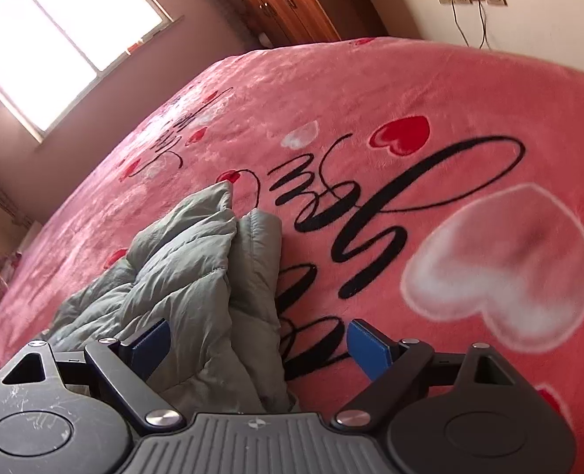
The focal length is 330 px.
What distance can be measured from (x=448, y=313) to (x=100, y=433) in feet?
0.505

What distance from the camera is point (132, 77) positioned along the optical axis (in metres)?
2.091

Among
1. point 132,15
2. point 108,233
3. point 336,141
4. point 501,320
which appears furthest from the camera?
point 132,15

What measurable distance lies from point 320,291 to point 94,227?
0.582 metres

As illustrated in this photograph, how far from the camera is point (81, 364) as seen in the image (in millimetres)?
72

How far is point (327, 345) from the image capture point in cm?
17.4

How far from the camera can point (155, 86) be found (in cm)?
220.2

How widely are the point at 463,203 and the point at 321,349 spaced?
4.83 inches

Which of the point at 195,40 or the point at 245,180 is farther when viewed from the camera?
the point at 195,40

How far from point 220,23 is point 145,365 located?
8.988ft

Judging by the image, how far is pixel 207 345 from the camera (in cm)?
12.8

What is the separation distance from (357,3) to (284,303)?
1.774 metres

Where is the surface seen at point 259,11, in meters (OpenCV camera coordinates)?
(-0.200, -1.564, 1.849)

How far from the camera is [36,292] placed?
61.1 centimetres

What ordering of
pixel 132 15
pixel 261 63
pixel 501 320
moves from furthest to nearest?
pixel 132 15, pixel 261 63, pixel 501 320

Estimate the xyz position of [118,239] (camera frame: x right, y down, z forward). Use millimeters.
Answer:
(-277, 1, 470)

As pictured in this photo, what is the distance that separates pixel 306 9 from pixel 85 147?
1.939 metres

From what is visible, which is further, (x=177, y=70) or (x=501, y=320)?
(x=177, y=70)

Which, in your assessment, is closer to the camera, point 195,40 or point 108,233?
point 108,233

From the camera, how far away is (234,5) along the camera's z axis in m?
2.012

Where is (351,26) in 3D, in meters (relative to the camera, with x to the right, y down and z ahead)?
(0.328, -1.115, 1.441)

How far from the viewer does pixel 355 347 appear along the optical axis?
11.9 cm

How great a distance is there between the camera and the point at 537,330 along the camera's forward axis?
114mm
